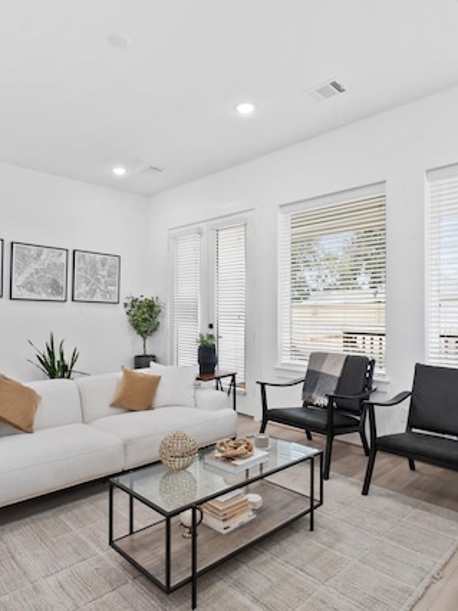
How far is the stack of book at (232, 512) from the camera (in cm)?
214.1
